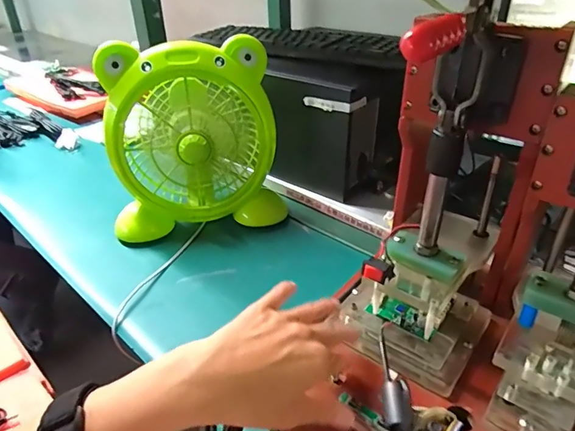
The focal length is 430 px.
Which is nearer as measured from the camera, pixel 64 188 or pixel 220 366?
pixel 220 366

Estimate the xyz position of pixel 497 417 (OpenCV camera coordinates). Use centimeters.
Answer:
(14.9, 14.2, 30.6)

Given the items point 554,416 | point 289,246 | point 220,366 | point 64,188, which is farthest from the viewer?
point 64,188

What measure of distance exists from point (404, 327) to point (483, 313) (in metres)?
0.083

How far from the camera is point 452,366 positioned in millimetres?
335

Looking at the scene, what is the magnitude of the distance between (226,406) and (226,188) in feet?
1.627

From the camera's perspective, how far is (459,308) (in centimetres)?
37.6

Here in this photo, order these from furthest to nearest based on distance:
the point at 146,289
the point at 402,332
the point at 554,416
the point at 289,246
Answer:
1. the point at 289,246
2. the point at 146,289
3. the point at 402,332
4. the point at 554,416

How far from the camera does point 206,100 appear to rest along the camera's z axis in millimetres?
703

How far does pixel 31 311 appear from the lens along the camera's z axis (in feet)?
3.751

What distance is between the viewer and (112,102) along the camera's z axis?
1.901 ft

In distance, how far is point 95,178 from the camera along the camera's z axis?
993 mm

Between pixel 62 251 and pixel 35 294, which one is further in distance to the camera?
pixel 35 294

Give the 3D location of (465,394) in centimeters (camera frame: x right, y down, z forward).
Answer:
(13.5, 13.5, 32.7)

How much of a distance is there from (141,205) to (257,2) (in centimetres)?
86.4

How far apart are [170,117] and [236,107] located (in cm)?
10.7

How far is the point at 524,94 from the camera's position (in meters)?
0.296

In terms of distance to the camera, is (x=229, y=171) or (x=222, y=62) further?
(x=229, y=171)

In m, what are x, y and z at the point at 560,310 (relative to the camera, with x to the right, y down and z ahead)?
(0.184, 0.064, 0.292)

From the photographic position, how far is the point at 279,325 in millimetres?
283

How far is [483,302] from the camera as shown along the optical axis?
1.292 ft

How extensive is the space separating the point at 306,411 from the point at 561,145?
0.247 meters

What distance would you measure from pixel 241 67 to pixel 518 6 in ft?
1.242
